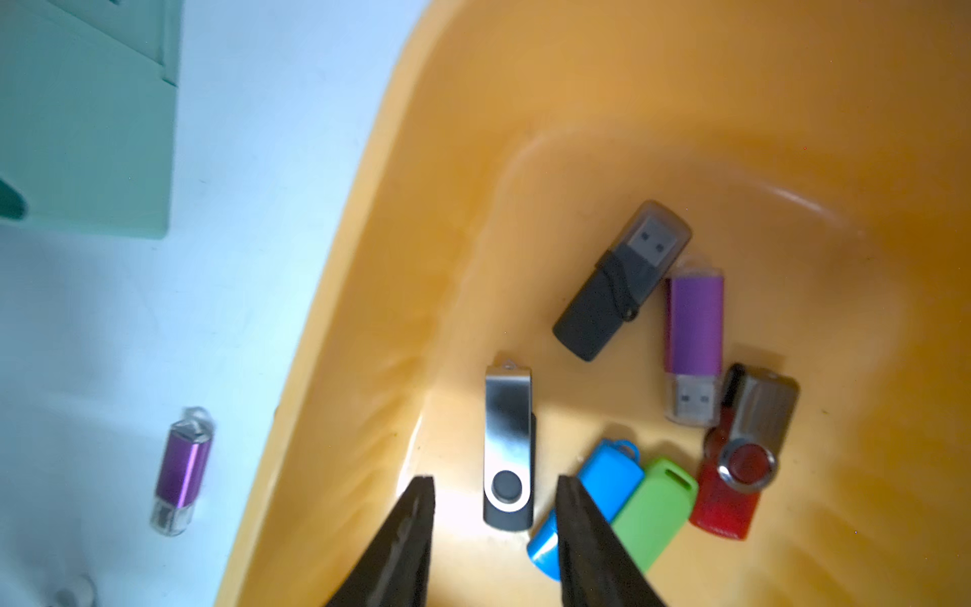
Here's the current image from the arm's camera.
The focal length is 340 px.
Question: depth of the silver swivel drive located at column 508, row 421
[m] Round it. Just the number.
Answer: 0.12

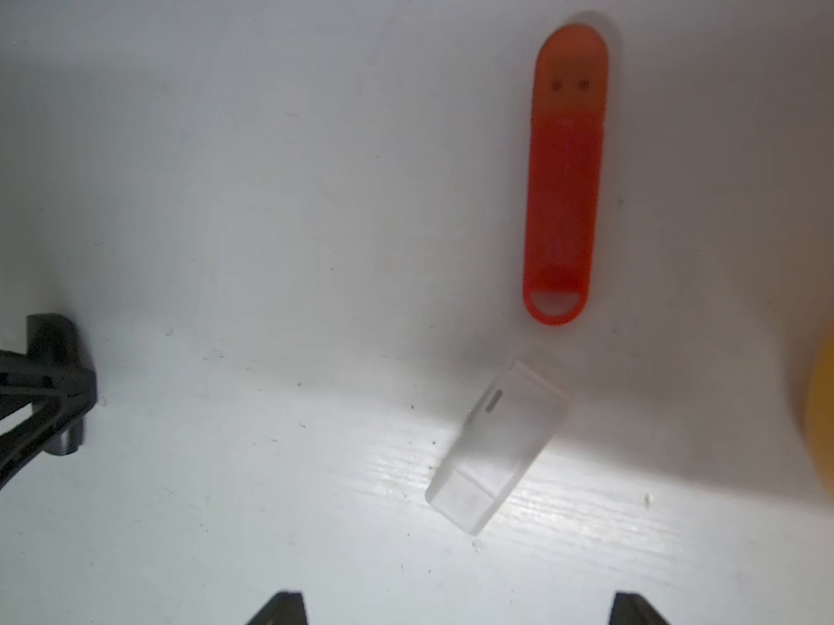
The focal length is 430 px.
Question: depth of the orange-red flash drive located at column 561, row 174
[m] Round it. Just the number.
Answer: 0.10

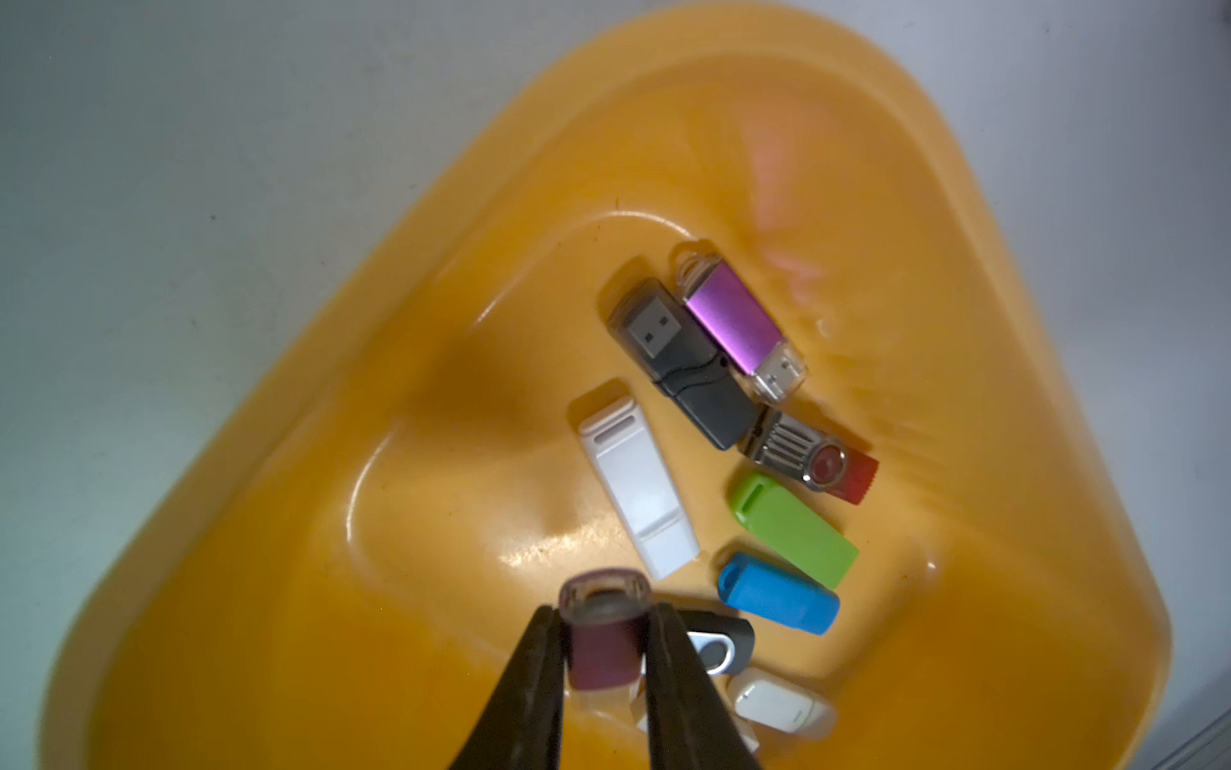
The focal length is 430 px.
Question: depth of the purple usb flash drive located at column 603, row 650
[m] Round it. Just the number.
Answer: 0.09

